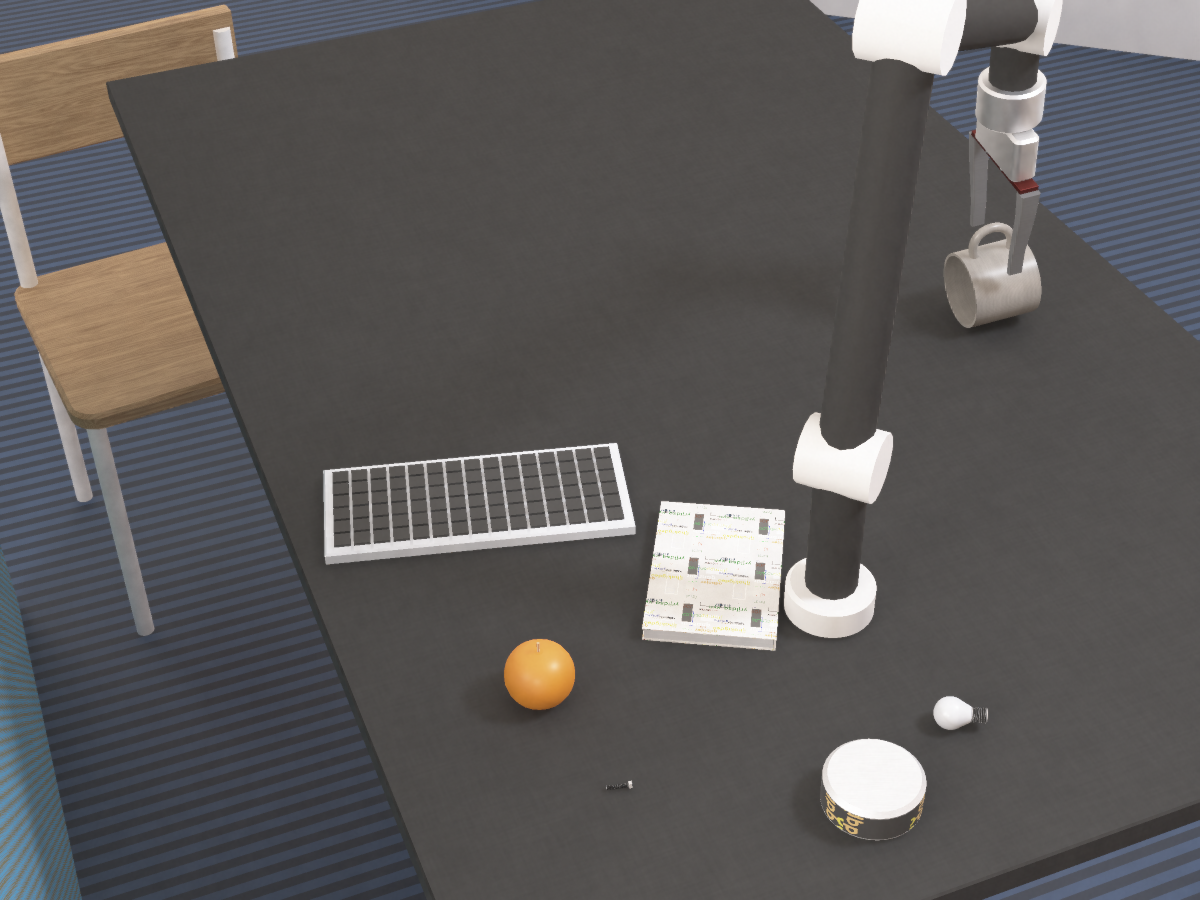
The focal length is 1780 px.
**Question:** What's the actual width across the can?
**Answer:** 0.08 meters

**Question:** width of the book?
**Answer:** 0.12 meters

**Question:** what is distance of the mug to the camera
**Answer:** 1.94 meters

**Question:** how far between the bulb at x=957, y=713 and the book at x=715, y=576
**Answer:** 0.27 meters

